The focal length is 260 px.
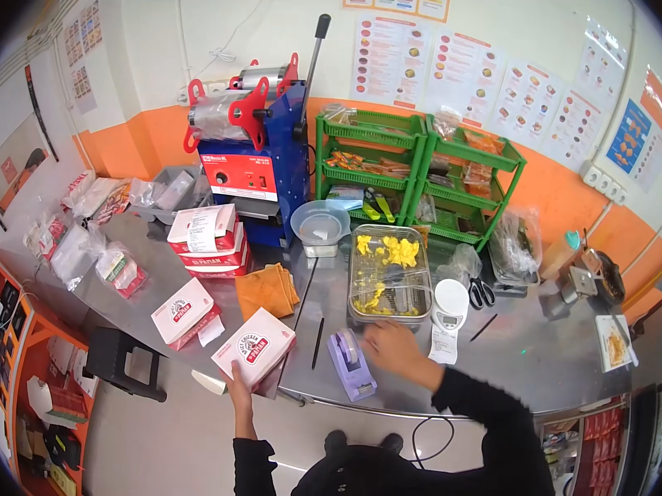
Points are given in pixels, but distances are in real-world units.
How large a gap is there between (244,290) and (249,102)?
47.0 centimetres

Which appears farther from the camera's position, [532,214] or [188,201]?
[188,201]

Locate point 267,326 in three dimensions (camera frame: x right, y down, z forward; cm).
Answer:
(-14.4, 17.7, 54.6)

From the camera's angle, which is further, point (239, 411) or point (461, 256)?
point (461, 256)

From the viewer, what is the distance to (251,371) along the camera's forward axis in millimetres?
480

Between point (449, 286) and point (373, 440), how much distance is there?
3.274 feet

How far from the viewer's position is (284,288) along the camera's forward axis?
65.4 centimetres

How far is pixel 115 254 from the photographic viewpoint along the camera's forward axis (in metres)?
0.612

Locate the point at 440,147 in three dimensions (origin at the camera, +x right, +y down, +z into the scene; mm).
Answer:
(289, -270, 599)

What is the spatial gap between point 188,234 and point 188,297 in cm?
16.7

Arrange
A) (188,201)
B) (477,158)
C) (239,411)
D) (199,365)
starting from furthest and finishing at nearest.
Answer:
(199,365), (188,201), (477,158), (239,411)

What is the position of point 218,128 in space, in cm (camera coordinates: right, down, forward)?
(-22.2, -23.6, 42.9)

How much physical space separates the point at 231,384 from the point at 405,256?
0.564 meters

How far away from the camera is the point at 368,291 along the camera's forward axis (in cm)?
67.1

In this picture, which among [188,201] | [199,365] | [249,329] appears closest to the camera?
[249,329]

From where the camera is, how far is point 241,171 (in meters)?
0.557

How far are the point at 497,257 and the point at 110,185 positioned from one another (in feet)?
6.237

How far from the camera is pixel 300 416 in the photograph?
118.9 cm

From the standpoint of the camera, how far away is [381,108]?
2.329 ft

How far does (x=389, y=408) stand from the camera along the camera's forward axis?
24.75 inches

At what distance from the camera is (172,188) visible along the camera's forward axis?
2.768ft

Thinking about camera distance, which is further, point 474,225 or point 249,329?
point 474,225

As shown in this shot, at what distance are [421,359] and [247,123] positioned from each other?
523 mm
